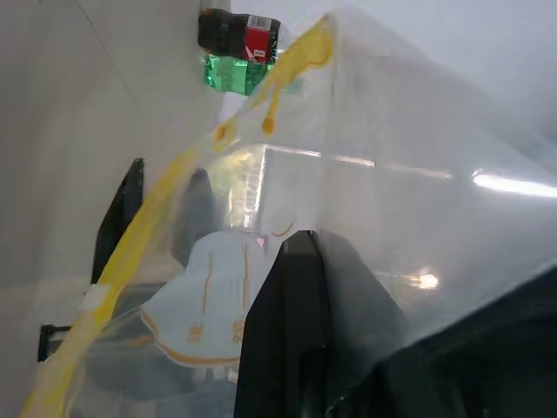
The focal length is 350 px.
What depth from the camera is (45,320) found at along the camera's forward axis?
0.190 meters

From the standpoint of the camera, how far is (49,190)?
0.614ft

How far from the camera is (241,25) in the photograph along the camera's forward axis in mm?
441

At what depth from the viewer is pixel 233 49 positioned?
456 mm

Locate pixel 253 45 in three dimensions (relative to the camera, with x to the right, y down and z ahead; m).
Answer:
(-0.033, -0.219, 0.448)

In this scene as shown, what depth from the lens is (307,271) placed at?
0.240 feet

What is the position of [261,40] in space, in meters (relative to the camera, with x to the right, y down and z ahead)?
(-0.022, -0.224, 0.445)

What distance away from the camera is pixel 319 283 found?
0.072 m

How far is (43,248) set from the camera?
0.614 feet

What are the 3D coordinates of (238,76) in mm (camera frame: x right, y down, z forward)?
(-58, -200, 504)

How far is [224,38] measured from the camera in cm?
44.9

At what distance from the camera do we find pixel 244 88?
504 millimetres
